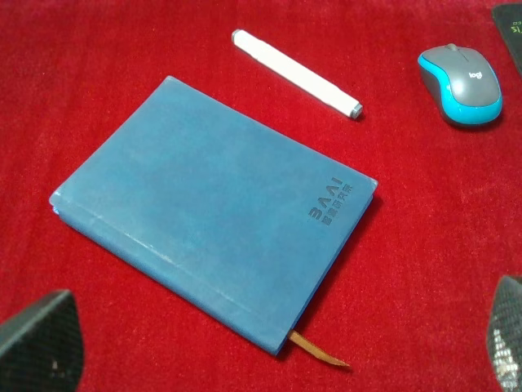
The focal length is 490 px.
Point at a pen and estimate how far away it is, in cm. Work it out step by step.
Pixel: (295, 73)
Opposite edges: (291, 81), (301, 64)
Span in the image = sqrt((301 - 291)**2 + (81 - 64)**2) = 20 px
Actual span ~ 1.9 cm
Distance = focal length * actual span / span in the image = 490 * 1.9 / 20 = 46.5 cm
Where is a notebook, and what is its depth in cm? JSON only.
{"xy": [216, 208], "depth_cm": 38.2}
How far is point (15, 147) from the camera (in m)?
0.436
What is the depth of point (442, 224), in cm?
39.5
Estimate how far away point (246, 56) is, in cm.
49.6
